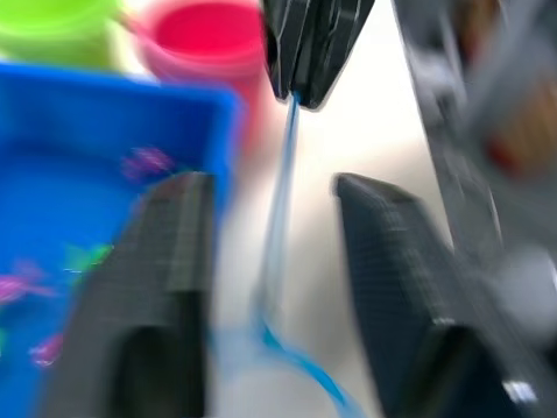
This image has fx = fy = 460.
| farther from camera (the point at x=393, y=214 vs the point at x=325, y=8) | the point at x=325, y=8 |
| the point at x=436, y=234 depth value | 3 inches |
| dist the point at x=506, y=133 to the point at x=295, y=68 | 45 inches |
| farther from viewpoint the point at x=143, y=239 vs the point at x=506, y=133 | the point at x=506, y=133 |
